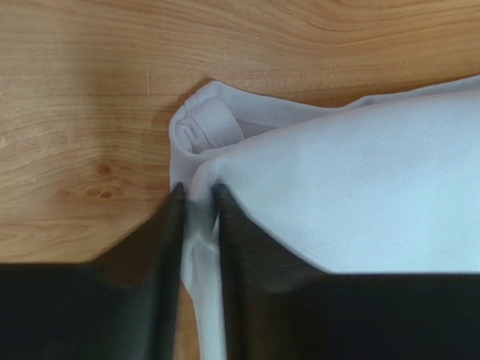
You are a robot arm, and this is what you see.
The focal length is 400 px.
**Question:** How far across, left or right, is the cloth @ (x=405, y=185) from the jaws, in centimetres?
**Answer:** Should be 8.8 cm to the right.

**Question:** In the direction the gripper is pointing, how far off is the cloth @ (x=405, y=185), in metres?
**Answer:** The cloth @ (x=405, y=185): 0.016 m.

